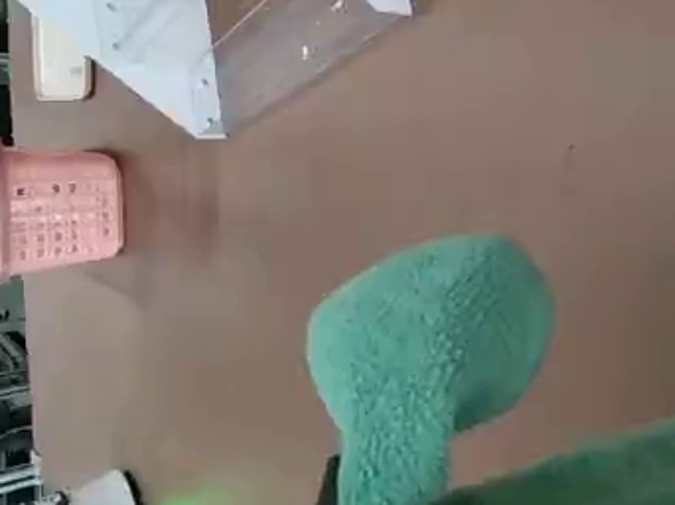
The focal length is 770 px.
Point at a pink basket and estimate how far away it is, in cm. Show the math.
Location: (58, 202)
Edges: (36, 152), (36, 269)
Size in pixels = 269 - 152 = 117 px
True size ~ 15.9 cm
Distance = focal length * true size / size in pixels = 770 * 15.9 / 117 = 104.6 cm
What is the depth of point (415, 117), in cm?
60.1
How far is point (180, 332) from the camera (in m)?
1.00
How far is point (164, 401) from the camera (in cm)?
106.3
